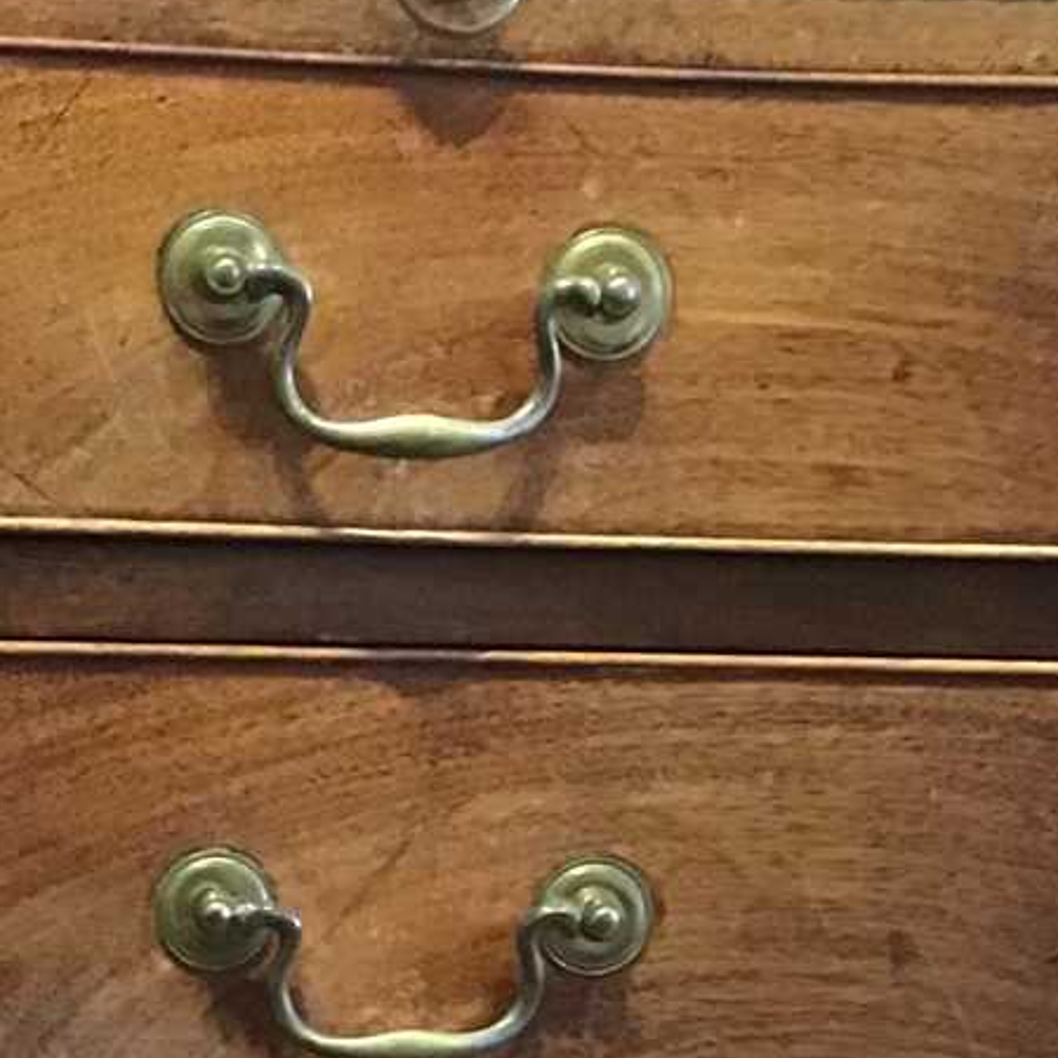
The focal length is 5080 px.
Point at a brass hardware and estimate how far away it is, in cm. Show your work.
Position in the image: (283, 298)
Endpoints: (163, 305), (660, 333)
Size in pixels = √((660 - 163)² + (333 - 305)²) = 498 px
Physical size ≈ 11.2 cm
Depth = focal length × physical size / size in pixels = 5080 × 11.2 / 498 = 114.2 cm
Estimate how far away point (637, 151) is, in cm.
114.4
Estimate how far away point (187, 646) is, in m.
1.165
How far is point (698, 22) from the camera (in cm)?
114.0
